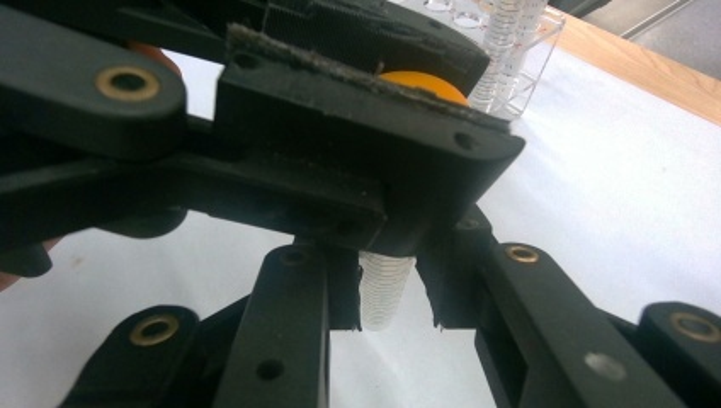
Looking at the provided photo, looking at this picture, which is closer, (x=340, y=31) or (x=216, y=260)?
(x=340, y=31)

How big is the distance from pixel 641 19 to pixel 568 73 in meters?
1.894

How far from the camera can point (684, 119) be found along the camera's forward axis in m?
0.269

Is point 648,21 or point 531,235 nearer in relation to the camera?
point 531,235

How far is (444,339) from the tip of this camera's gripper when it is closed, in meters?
0.094

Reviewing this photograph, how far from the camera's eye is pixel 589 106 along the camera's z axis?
0.914ft

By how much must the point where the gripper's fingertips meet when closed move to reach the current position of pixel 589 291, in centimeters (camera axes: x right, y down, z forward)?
(11.1, 3.9, 8.0)

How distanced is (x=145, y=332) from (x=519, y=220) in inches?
8.08

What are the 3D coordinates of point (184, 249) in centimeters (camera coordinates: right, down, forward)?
(-9.8, 2.5, 20.6)

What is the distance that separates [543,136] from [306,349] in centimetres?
25.8

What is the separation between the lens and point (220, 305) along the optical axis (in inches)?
7.39

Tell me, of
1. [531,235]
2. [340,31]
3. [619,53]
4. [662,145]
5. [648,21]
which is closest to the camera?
[340,31]

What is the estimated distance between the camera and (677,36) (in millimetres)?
1582

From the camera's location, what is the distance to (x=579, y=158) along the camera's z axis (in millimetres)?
247

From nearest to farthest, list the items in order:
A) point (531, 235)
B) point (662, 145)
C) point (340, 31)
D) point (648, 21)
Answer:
point (340, 31), point (531, 235), point (662, 145), point (648, 21)

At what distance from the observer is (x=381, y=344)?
17.7cm

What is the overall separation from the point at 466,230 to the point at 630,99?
290 mm

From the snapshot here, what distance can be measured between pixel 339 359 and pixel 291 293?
125 millimetres

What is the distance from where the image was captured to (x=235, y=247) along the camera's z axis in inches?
8.18

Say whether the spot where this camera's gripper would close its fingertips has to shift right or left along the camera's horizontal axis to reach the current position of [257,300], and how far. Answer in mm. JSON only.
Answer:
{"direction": "left", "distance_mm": 26}

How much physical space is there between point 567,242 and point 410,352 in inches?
4.38

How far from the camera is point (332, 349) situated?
176 mm

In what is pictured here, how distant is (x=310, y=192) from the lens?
0.151ft

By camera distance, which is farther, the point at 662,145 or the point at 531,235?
the point at 662,145

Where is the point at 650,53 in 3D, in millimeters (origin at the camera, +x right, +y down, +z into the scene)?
(281, -145, 355)

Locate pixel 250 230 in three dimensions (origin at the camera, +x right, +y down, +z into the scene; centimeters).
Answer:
(-6.3, 1.5, 21.3)

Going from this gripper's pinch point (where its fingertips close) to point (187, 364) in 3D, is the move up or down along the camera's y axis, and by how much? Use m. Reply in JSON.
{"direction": "down", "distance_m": 0.018}
